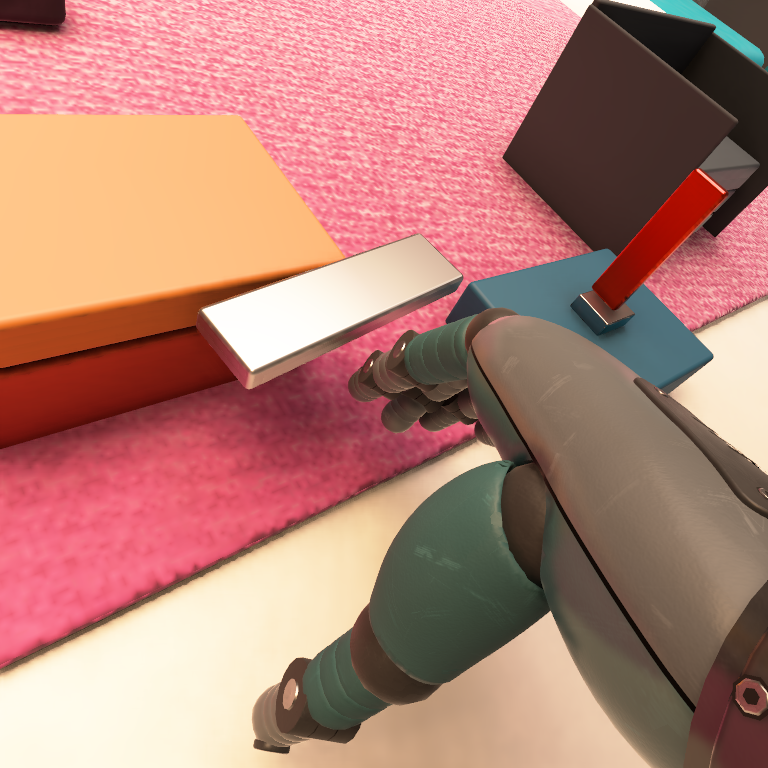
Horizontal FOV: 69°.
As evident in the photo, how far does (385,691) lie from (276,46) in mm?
485

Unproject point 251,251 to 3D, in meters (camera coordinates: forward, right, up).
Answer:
(0.206, -0.049, 0.049)

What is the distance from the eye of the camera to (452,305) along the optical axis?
33.3 cm

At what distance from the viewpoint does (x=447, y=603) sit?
3.89 inches

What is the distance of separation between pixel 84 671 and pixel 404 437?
0.151m

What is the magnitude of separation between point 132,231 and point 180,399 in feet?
0.236

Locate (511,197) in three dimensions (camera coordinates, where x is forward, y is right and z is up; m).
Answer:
(0.440, 0.101, 0.148)

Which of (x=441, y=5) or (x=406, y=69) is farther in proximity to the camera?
(x=441, y=5)

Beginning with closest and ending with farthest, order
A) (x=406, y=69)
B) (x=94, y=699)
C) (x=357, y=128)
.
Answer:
(x=94, y=699)
(x=357, y=128)
(x=406, y=69)

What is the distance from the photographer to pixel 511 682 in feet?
0.719

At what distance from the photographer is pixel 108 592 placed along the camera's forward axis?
182 millimetres

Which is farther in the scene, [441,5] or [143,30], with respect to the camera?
[441,5]

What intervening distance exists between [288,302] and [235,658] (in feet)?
0.405

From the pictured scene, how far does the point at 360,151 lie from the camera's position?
0.401m

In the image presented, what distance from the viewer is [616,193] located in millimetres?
408

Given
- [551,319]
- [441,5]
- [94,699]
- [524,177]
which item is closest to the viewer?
[94,699]

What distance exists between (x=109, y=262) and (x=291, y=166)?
0.683 feet

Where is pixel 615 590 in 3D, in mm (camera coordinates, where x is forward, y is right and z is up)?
(75, 31, -28)

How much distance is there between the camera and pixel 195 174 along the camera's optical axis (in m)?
0.221

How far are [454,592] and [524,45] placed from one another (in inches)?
29.91

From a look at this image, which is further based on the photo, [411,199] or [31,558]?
[411,199]

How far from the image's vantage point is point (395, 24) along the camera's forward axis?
57.3 cm

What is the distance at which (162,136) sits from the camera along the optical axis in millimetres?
228
